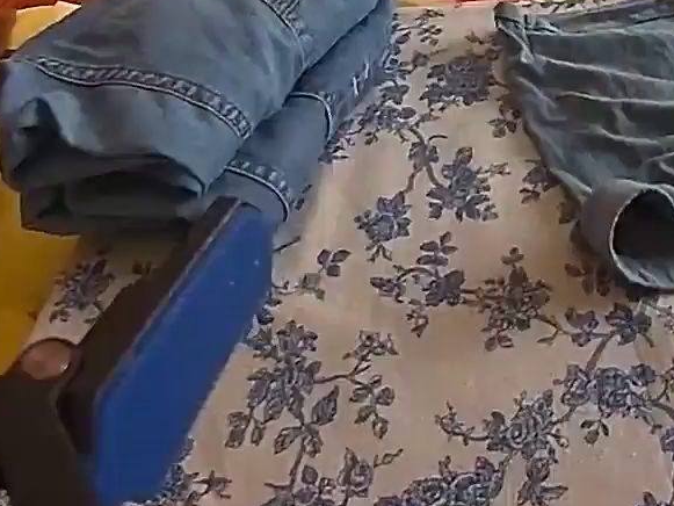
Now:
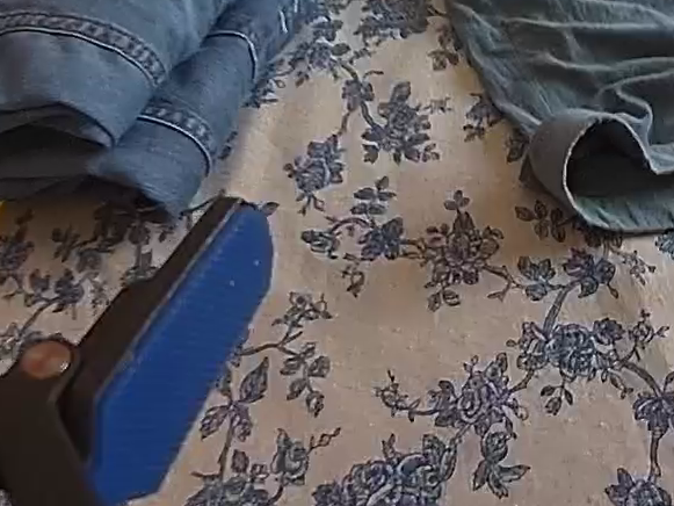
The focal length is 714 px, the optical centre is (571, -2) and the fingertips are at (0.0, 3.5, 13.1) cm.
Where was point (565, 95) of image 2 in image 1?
[613, 165]
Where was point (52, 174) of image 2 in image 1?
[140, 214]
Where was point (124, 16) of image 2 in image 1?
[215, 78]
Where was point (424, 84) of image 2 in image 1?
[484, 149]
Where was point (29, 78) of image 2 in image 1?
[127, 129]
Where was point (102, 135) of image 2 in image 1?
[194, 183]
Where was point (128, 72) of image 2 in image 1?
[217, 128]
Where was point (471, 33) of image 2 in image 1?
[528, 103]
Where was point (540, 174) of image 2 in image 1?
[588, 236]
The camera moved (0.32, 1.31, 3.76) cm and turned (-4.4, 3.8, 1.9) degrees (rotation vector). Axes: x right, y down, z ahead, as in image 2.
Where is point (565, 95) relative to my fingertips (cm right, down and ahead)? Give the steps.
Same point in image 1: (613, 165)
Lens distortion: too large to triangulate
Estimated depth ~ 33.9 cm
Right of the camera = (x - centre x) * depth / focal length = (565 - 571) * 33.9 / 714 = -0.3 cm
Down from the camera = (y - centre y) * depth / focal length = (95 - (-2)) * 33.9 / 714 = 4.6 cm
Offset = (right, down, depth) - fingertips = (-0.3, 4.6, 33.9) - (0.0, 3.5, 13.1) = (-0.3, 1.1, 20.8) cm
Would the fingertips close on that exact spot? no
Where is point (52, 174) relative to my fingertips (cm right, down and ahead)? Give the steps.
Same point in image 1: (140, 214)
Lens distortion: too large to triangulate
Estimated depth ~ 24.2 cm
Right of the camera ~ -22.5 cm
Down from the camera ~ 7.6 cm
Offset = (right, down, depth) - fingertips = (-22.5, 7.6, 24.2) - (0.0, 3.5, 13.1) = (-22.5, 4.1, 11.1) cm
Would the fingertips close on that exact spot? no
